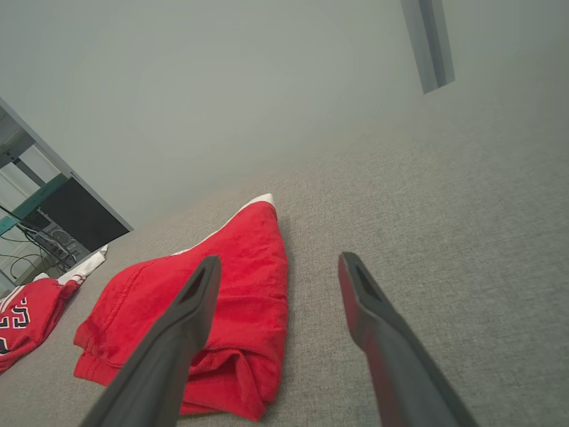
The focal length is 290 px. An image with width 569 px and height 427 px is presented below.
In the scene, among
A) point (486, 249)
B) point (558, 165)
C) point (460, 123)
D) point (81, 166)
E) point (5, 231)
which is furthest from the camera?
point (5, 231)

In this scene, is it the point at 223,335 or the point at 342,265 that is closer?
the point at 342,265

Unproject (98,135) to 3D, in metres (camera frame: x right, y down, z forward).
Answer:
(-0.514, -0.214, 0.805)

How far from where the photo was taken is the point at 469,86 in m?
0.35

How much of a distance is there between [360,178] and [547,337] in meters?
0.19

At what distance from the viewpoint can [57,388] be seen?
27.9 cm

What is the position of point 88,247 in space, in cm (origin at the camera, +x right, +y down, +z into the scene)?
(-107.1, 18.2, 154.7)

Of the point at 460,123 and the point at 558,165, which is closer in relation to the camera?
the point at 558,165

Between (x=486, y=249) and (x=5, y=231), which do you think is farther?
(x=5, y=231)

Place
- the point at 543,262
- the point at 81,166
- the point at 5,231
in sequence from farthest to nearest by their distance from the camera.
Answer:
the point at 5,231
the point at 81,166
the point at 543,262

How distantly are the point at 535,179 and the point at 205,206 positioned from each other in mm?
392

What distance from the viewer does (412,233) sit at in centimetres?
20.7

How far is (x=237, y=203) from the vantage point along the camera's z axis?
0.40 m

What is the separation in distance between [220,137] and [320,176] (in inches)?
20.00

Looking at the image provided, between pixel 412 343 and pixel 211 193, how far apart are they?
46.0 centimetres

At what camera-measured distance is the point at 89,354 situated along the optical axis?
20.4 cm

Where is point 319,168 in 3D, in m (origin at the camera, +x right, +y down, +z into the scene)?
(0.041, -0.053, 0.359)

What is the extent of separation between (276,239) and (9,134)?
42.77 inches

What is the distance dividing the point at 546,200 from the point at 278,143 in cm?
64.2

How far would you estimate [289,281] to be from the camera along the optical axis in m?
0.23

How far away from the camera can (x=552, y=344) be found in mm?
127

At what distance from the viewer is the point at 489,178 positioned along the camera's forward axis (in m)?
0.21

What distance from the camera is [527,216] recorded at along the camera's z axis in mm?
176
